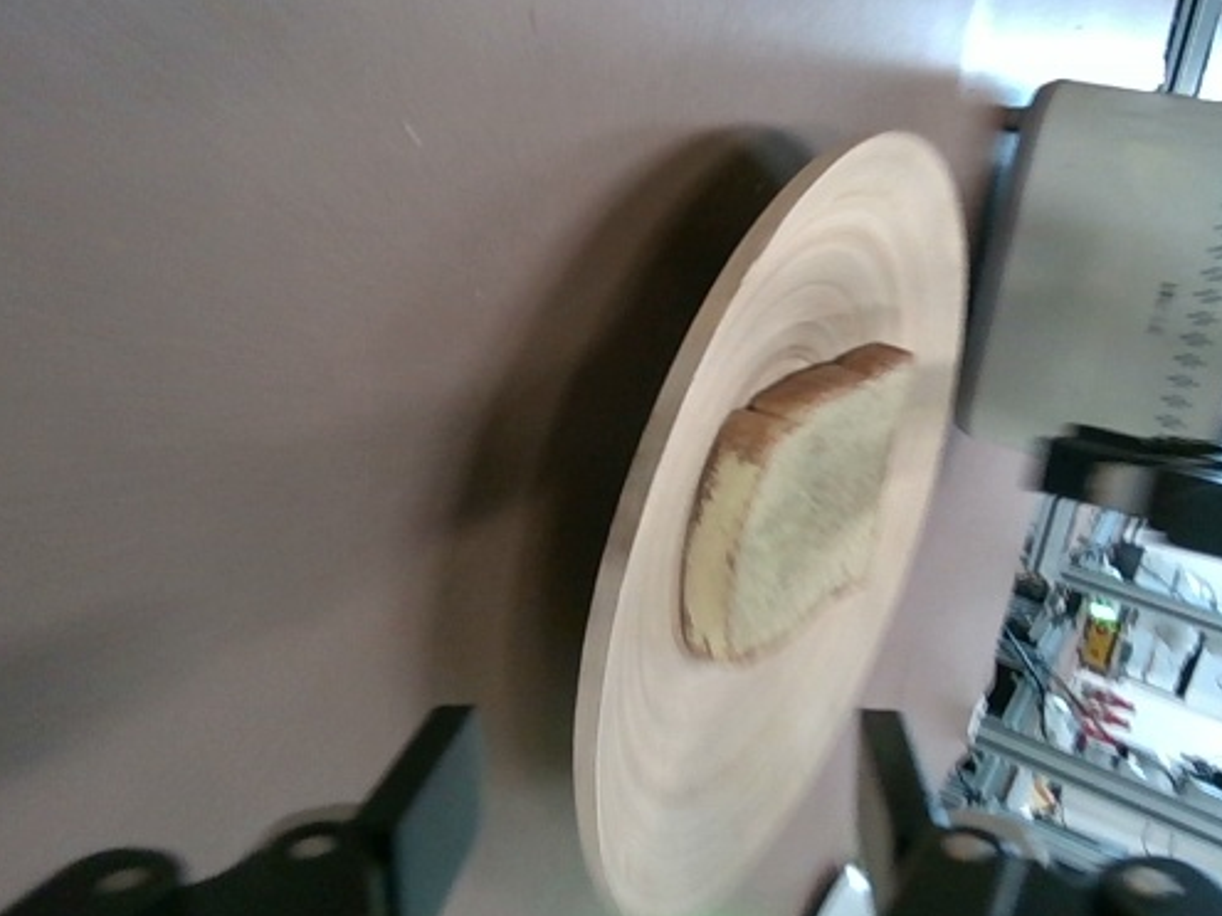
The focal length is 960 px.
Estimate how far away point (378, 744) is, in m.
0.222
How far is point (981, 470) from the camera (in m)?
0.710
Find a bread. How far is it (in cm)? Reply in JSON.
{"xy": [781, 532], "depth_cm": 29.8}
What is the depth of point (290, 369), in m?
0.174
